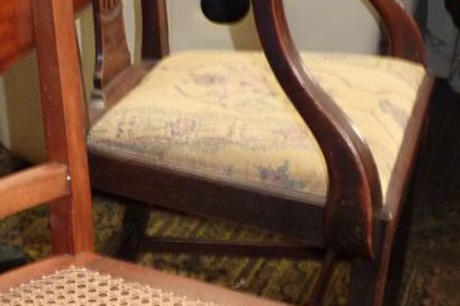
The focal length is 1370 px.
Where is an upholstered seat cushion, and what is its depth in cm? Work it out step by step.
Position in the image: (255, 118)
Edge pixels: (93, 126), (411, 109)
Span in the image = √((411 − 93)² + (126 − 109)²) = 318 px
Physical span ≈ 38.8 cm
Distance = focal length × physical span / span in the image = 1370 × 38.8 / 318 = 167.2 cm
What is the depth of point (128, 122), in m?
1.68
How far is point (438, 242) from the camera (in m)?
2.31
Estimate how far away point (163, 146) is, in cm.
164.3
